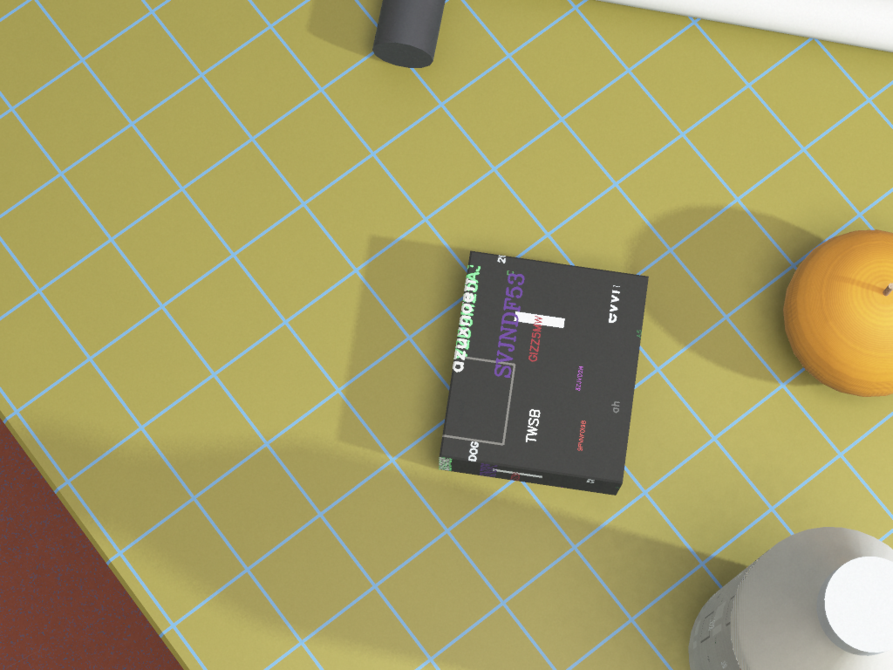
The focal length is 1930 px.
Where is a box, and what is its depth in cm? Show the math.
Position in the image: (544, 373)
Edges: (529, 482), (560, 263)
Size in the image = √((560 - 529)² + (482 - 263)²) = 221 px
True size ≈ 9.1 cm
Distance = focal length × true size / size in the image = 1930 × 9.1 / 221 = 79.5 cm
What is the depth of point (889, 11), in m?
0.83
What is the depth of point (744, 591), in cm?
66.5
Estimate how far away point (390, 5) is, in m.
0.84
